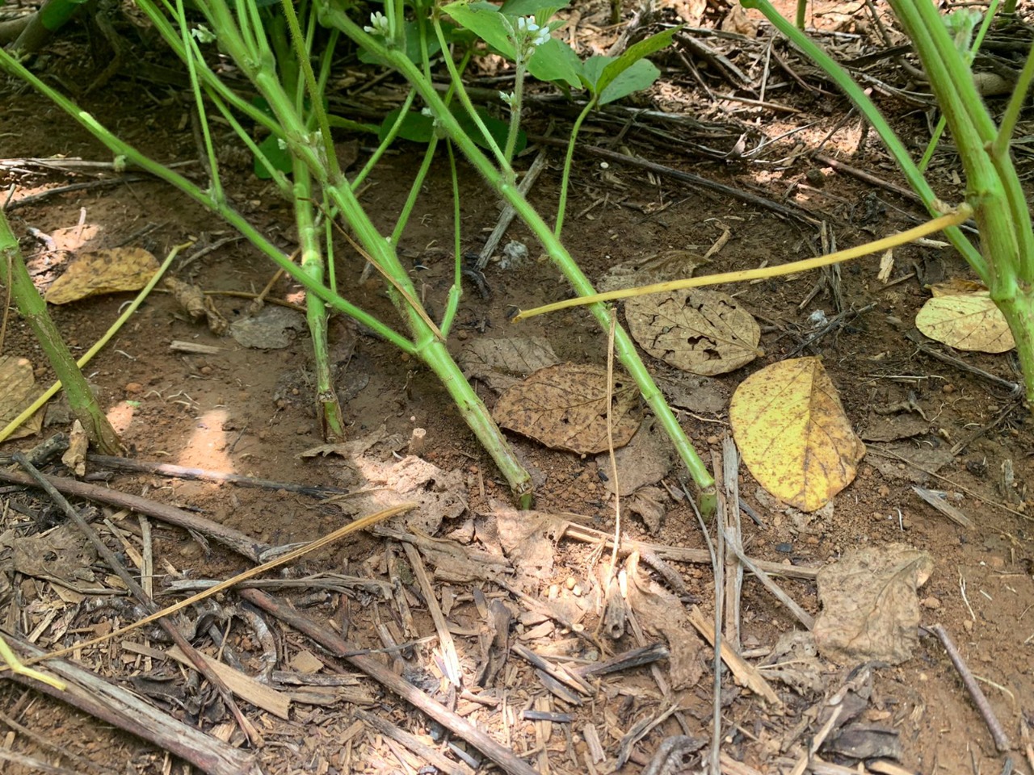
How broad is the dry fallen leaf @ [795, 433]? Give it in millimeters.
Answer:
53 mm
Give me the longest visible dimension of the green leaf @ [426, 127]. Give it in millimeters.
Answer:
90 mm
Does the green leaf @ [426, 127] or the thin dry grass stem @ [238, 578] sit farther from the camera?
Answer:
the green leaf
